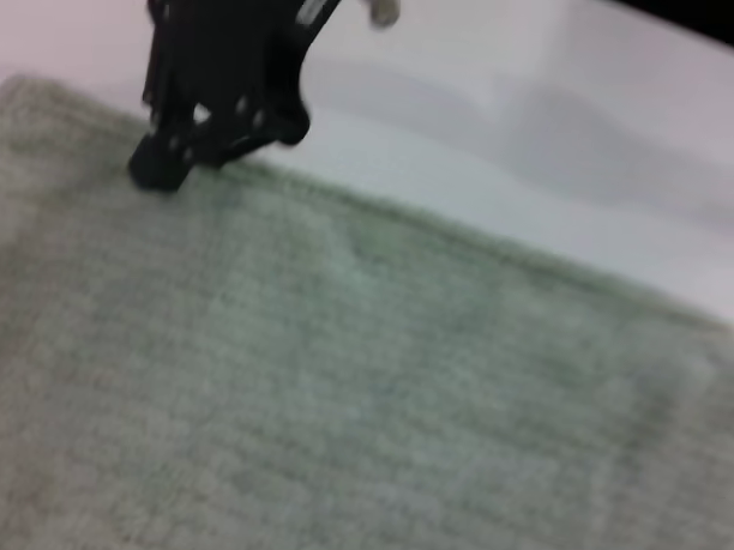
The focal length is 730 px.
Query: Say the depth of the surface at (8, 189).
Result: roughly 33.7 centimetres
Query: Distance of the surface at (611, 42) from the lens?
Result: roughly 49.0 centimetres
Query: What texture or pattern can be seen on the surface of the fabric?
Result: The fabric has a ribbed texture with fine, closely spaced lines.
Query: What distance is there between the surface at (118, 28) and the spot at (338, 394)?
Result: roughly 24.8 centimetres
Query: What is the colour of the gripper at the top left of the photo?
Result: Black
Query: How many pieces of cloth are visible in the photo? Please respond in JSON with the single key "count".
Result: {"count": 1}
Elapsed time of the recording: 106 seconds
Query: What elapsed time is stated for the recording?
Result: The stated elapsed time of the recording is 106 seconds.
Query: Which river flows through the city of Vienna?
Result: The Danube flows through the city of Vienna.
